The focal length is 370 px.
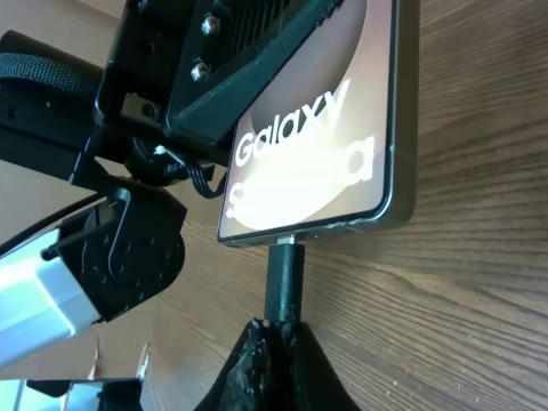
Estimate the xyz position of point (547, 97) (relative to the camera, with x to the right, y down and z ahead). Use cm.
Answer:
(16.9, -6.7, 22.0)

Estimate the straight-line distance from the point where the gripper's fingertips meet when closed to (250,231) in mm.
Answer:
34

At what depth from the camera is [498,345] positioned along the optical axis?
0.713 ft

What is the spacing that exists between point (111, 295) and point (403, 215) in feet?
0.687

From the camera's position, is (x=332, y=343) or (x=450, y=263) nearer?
(x=450, y=263)

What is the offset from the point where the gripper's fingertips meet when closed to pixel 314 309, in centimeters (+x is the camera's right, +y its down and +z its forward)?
(3.8, 7.1, 28.0)

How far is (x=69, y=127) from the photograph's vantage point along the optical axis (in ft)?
0.678

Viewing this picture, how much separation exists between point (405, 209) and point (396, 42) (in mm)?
37

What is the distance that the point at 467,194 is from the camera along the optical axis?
25.5cm

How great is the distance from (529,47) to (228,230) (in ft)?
0.798

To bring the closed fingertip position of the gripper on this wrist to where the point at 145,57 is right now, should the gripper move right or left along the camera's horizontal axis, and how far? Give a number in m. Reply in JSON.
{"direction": "left", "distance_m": 0.059}

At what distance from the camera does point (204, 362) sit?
58.7cm

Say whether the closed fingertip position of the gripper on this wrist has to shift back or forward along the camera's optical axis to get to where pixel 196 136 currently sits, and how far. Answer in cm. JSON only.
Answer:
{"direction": "forward", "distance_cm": 6.1}

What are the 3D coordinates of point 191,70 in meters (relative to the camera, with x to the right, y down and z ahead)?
(-0.033, -0.054, 0.149)

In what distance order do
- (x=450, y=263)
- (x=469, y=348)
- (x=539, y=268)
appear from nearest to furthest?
(x=539, y=268) → (x=469, y=348) → (x=450, y=263)

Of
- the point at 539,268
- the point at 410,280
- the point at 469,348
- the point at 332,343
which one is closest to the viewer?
the point at 539,268

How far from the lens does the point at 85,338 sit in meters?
0.840

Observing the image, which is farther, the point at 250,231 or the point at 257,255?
the point at 257,255

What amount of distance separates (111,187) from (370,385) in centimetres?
24.4

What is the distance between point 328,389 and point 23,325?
22.5 cm

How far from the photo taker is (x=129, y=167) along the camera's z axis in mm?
252

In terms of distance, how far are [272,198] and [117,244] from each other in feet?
0.500

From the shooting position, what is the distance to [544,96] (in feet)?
0.730

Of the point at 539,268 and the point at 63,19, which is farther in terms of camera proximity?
the point at 63,19

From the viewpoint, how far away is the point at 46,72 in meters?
0.195

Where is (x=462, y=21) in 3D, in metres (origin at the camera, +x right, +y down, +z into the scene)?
(0.151, -0.147, 0.287)

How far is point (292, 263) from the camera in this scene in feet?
0.317
